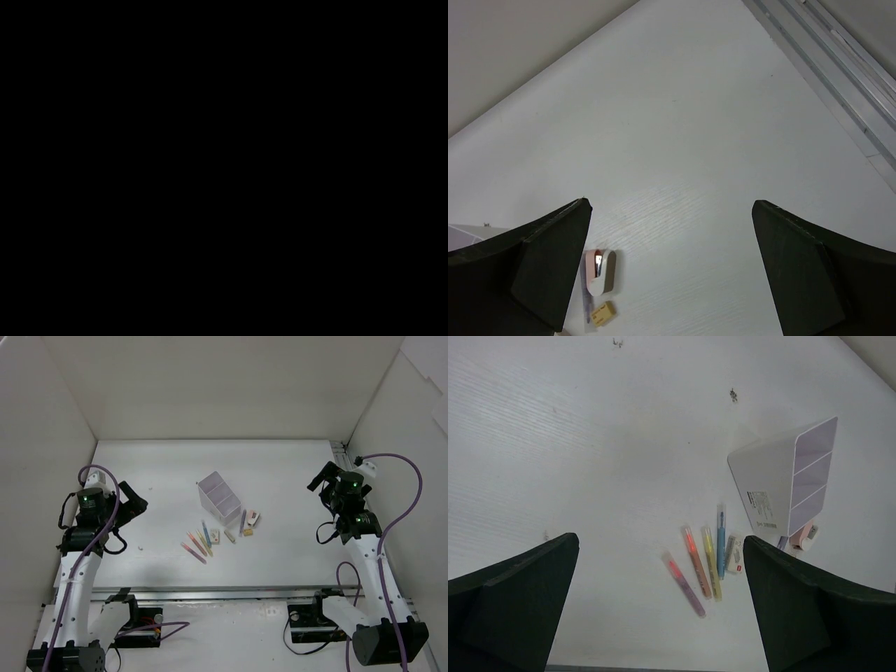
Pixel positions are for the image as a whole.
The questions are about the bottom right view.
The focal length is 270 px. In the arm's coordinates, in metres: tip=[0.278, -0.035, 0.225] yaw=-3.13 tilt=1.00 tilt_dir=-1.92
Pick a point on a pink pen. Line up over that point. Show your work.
Pink pen: at (685, 584)
Spot straight below the gripper: (581, 525)
Offset right in the image ≈ 0.146 m
Offset up in the image ≈ -0.088 m
Image right, in the arm's axes = (cos(yaw), sin(yaw)) = (cos(-3.13), sin(-3.13)) = (-1.000, -0.012)
Image up, in the arm's axes = (-sin(yaw), cos(yaw)) = (0.012, -1.000)
Move = offset right × image right + offset up × image up = 0.146 × (-1.000, -0.012) + (-0.088) × (0.012, -1.000) = (-0.147, 0.086) m
Goal = tip + move = (0.278, -0.035) + (-0.147, 0.086) = (0.131, 0.051) m
Length of the move = √((-0.147)² + 0.086²) = 0.170 m
Lined up already (within 0.02 m)? 0.170 ≥ 0.02, so no
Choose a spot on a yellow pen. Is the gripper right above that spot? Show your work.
Yellow pen: at (711, 563)
Spot straight below the gripper: (581, 525)
Offset right in the image ≈ 0.190 m
Offset up in the image ≈ -0.060 m
Image right, in the arm's axes = (cos(yaw), sin(yaw)) = (cos(-3.13), sin(-3.13)) = (-1.000, -0.012)
Image up, in the arm's axes = (-sin(yaw), cos(yaw)) = (0.012, -1.000)
Move = offset right × image right + offset up × image up = 0.190 × (-1.000, -0.012) + (-0.060) × (0.012, -1.000) = (-0.191, 0.058) m
Goal = tip + move = (0.278, -0.035) + (-0.191, 0.058) = (0.087, 0.023) m
Length of the move = √((-0.191)² + 0.058²) = 0.200 m
Lined up (within 0.02 m)? 0.200 ≥ 0.02, so no
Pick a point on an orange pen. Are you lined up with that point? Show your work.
Orange pen: at (697, 562)
Spot straight below the gripper: (581, 525)
Offset right in the image ≈ 0.165 m
Offset up in the image ≈ -0.057 m
Image right, in the arm's axes = (cos(yaw), sin(yaw)) = (cos(-3.13), sin(-3.13)) = (-1.000, -0.012)
Image up, in the arm's axes = (-sin(yaw), cos(yaw)) = (0.012, -1.000)
Move = offset right × image right + offset up × image up = 0.165 × (-1.000, -0.012) + (-0.057) × (0.012, -1.000) = (-0.166, 0.055) m
Goal = tip + move = (0.278, -0.035) + (-0.166, 0.055) = (0.112, 0.020) m
Length of the move = √((-0.166)² + 0.055²) = 0.175 m
Lined up (within 0.02 m)? 0.175 ≥ 0.02, so no
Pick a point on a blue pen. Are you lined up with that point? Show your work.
Blue pen: at (721, 540)
Spot straight below the gripper: (581, 525)
Offset right in the image ≈ 0.209 m
Offset up in the image ≈ -0.026 m
Image right, in the arm's axes = (cos(yaw), sin(yaw)) = (cos(-3.13), sin(-3.13)) = (-1.000, -0.012)
Image up, in the arm's axes = (-sin(yaw), cos(yaw)) = (0.012, -1.000)
Move = offset right × image right + offset up × image up = 0.209 × (-1.000, -0.012) + (-0.026) × (0.012, -1.000) = (-0.209, 0.023) m
Goal = tip + move = (0.278, -0.035) + (-0.209, 0.023) = (0.069, -0.012) m
Length of the move = √((-0.209)² + 0.023²) = 0.210 m
Lined up (within 0.02 m)? 0.210 ≥ 0.02, so no
